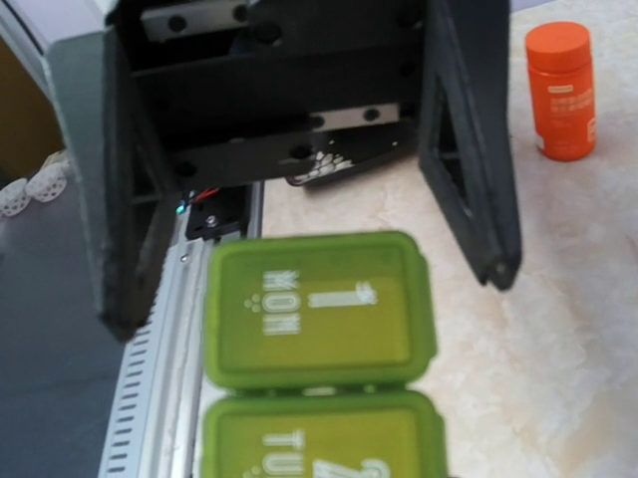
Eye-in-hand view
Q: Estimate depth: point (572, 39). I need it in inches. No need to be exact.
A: 13
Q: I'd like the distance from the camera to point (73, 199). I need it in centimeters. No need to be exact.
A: 70
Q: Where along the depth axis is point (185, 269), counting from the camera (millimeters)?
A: 491
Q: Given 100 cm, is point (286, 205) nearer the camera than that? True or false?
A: true
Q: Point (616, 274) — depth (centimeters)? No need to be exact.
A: 32
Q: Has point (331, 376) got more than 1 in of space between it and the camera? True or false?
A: true
